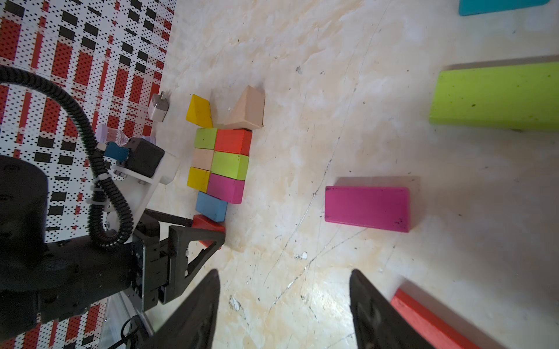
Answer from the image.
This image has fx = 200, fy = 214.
Tell me how far it is between the surface at <392, 83> and the flat block column at <230, 166>. (Unit: inches) Format: JSON
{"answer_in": 7.6}

Compared with the surface at <303, 276>, is the flat block column at <230, 166> closer to the camera? Format: JSON
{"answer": false}

Let me know whether the surface at <352, 108> is farther from the camera than 4 in. Format: JSON
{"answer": true}

I'd like the distance from the camera to the surface at <509, 268>. (Unit: inches) Format: JSON
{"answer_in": 4.3}

Less than 11 in from the camera: is that where the surface at <438, 70> is? Format: JSON
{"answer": true}

what depth is the surface at <218, 283> at
(Unit: inches) Format: JSON
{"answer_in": 3.8}

How much is the distance from the surface at <352, 108> to the surface at <509, 268>? (Unit: inches) Format: JSON
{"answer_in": 5.5}

